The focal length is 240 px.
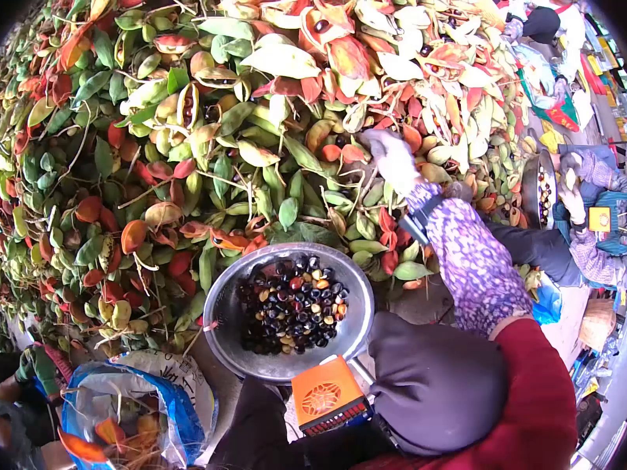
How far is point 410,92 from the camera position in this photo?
40.6cm

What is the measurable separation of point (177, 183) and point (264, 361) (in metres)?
0.440

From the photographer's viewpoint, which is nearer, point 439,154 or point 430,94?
point 430,94

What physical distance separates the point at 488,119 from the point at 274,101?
49.6 centimetres

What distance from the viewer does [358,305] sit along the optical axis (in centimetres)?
50.8

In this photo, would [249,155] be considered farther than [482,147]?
No

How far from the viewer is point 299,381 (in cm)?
29.6

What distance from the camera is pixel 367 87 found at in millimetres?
348

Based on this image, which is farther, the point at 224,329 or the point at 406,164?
the point at 224,329

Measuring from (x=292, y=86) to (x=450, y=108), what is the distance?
340 millimetres

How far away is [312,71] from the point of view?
29.5cm

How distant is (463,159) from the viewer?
47.3 centimetres

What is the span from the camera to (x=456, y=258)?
315 mm

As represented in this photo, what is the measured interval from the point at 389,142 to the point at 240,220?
13.46 inches

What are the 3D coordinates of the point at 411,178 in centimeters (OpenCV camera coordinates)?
(17.3, -10.2, 39.7)

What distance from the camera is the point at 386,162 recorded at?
0.406 metres

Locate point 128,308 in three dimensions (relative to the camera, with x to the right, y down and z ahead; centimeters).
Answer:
(-38.0, 14.6, 36.9)

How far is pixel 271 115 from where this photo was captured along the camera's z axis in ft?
1.249

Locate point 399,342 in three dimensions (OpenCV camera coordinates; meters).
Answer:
(0.109, 0.134, 0.267)

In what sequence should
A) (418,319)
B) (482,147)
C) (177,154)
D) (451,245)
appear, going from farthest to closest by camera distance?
(418,319)
(482,147)
(177,154)
(451,245)

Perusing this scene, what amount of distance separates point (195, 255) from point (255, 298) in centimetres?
16.5

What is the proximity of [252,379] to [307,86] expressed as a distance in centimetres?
58.3

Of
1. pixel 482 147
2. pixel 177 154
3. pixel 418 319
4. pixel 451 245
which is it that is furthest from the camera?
pixel 418 319
